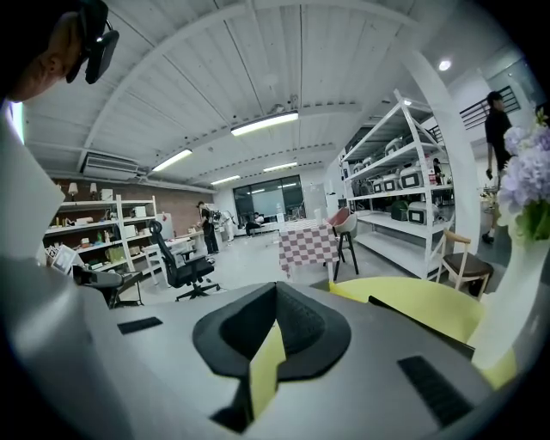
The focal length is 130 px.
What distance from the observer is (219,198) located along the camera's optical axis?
540.5 centimetres

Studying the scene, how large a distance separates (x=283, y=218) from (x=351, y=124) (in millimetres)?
4182

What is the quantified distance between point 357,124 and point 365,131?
364.4 cm

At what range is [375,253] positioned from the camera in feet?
6.60

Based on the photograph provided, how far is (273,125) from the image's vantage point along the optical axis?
2.66 meters

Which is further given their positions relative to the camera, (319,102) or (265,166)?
(265,166)

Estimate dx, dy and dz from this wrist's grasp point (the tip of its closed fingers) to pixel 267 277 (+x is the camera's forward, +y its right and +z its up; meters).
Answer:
(1.963, -0.128, -0.909)

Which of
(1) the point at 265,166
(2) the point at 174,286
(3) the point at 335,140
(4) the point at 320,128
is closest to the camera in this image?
(2) the point at 174,286

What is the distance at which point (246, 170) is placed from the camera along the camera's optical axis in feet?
16.90

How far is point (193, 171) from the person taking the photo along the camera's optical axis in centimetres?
423.4

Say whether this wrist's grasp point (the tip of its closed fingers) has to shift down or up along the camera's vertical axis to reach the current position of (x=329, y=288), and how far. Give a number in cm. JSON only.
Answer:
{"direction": "down", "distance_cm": 18.9}

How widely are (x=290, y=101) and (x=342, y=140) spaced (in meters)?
2.44

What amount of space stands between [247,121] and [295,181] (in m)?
3.34

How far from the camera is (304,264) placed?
1.55 meters

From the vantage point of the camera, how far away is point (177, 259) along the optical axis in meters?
2.77

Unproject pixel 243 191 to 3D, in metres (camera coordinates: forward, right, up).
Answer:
(5.458, -1.390, 1.239)

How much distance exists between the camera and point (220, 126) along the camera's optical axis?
7.653 feet

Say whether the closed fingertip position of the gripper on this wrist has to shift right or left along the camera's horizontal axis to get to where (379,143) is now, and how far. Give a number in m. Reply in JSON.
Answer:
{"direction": "right", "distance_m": 1.803}

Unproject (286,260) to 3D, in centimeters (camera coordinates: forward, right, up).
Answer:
(157.4, 13.5, -51.2)

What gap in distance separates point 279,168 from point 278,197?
1.18 m

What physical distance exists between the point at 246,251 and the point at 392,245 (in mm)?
3614

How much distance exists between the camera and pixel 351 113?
2.00 metres

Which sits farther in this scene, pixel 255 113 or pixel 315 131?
pixel 315 131

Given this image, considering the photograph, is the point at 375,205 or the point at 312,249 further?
the point at 375,205

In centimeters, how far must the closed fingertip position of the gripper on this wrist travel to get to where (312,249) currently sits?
149.6

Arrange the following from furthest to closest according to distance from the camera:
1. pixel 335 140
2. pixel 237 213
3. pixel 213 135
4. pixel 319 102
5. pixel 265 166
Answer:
pixel 237 213 > pixel 265 166 > pixel 335 140 > pixel 213 135 > pixel 319 102

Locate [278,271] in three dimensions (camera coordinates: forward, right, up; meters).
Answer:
(2.203, 0.055, -0.923)
